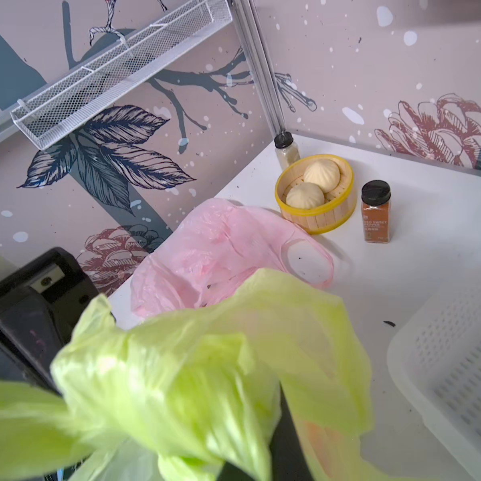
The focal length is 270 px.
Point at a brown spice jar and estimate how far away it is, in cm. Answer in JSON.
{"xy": [376, 191], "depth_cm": 42.5}
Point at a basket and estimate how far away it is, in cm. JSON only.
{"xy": [320, 219], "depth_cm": 52.1}
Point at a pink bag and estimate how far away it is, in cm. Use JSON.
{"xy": [229, 239], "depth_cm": 61.5}
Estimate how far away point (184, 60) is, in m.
0.65
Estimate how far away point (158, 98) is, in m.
0.64
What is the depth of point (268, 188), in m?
0.69
